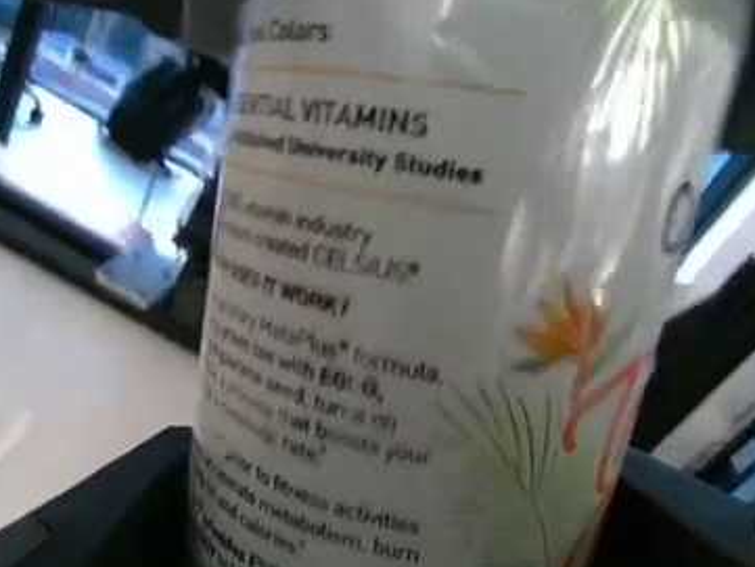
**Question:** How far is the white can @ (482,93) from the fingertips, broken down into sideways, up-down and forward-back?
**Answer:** 0.7 centimeters to the right, then 5.5 centimeters up, then 3.2 centimeters back

